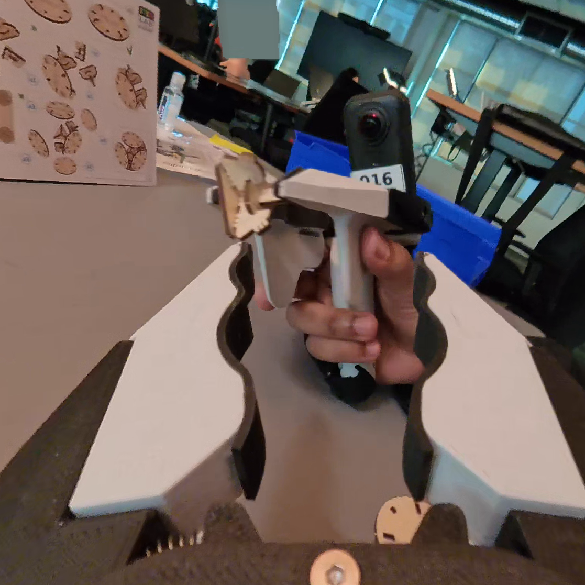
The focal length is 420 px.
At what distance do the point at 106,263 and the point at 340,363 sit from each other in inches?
6.74

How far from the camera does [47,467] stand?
0.07 m

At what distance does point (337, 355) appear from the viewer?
24.8 centimetres

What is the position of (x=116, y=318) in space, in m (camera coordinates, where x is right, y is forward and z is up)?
(-0.099, 0.258, -0.015)

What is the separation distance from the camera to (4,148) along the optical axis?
0.34 meters

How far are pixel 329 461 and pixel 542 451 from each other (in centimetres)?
17.0

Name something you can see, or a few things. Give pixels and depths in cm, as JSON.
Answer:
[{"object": "open instruction booklet", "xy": [2, 48], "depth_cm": 32.8}]

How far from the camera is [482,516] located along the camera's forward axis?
6.3 centimetres

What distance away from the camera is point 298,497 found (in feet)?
0.64

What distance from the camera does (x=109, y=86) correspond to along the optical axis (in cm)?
39.9

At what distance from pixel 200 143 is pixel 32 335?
1.822 ft

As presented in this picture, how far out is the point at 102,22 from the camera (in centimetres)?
38.1

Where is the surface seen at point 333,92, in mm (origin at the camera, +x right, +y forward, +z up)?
(243, 2270, 1091)

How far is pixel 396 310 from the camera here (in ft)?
0.82
